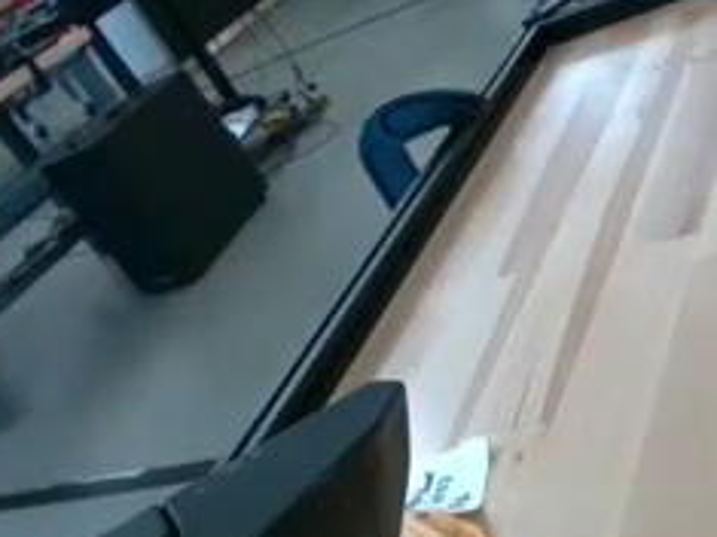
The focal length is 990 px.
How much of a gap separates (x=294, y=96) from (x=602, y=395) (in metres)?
4.050

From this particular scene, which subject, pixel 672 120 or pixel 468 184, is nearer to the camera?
pixel 672 120

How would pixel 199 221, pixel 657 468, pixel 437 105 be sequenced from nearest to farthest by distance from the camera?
1. pixel 657 468
2. pixel 437 105
3. pixel 199 221

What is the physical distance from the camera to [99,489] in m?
2.599

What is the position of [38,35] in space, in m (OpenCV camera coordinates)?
(-1.089, -0.824, 3.833)

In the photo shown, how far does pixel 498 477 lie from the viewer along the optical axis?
1.199ft

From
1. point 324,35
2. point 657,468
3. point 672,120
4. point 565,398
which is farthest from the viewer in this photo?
point 324,35

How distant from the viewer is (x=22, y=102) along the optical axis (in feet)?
11.856

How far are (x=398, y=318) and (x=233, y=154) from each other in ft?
10.907

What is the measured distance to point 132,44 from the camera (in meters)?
4.084

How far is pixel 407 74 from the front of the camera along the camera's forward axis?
4013mm

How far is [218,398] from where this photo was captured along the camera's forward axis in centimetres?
268.3

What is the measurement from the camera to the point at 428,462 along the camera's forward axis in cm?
39.6

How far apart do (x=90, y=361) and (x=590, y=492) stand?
3.194 meters

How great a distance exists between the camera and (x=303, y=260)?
3.174 meters

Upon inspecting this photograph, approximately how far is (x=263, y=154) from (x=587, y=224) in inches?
149.25

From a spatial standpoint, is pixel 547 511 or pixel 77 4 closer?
pixel 547 511

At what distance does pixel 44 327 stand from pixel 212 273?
0.799 meters

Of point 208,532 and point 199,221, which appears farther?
point 199,221

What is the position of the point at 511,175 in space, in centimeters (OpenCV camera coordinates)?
(9.2, -5.6, 59.2)

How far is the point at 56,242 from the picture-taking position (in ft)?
12.532

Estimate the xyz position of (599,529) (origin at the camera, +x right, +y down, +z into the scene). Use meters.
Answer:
(0.077, 0.085, 0.312)

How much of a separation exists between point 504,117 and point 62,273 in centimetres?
391.5
